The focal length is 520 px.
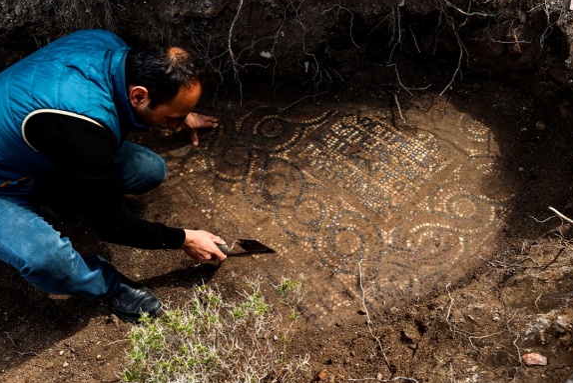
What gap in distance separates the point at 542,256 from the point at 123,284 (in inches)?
75.9

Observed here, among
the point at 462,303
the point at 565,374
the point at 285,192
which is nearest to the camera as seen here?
the point at 565,374

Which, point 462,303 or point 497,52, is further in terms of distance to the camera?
point 497,52

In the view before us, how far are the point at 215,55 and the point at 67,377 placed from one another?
6.35ft

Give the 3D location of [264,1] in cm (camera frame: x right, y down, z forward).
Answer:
(-13, -110, 303)

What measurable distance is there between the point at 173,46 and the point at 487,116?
1.92 metres

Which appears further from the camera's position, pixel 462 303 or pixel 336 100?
pixel 336 100

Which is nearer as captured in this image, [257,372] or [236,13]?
[257,372]

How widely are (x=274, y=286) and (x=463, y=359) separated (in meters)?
0.90

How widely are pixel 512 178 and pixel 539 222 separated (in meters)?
0.31

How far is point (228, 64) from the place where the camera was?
3198 mm

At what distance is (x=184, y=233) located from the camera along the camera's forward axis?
7.46 ft

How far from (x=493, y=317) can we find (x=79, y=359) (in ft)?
5.92

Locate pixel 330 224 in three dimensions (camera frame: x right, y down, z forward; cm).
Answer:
(23, 17, 275)

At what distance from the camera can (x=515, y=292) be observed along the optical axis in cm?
226

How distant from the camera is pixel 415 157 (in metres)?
2.97

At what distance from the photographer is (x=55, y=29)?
3151 mm

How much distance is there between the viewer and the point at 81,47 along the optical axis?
2.12 meters

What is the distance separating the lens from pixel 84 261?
233 centimetres

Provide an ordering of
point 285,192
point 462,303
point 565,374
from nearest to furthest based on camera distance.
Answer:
point 565,374, point 462,303, point 285,192

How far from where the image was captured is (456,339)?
217 centimetres

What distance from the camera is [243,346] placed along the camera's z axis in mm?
2266

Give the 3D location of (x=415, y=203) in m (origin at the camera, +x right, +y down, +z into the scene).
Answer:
(0.69, 0.06, 2.80)
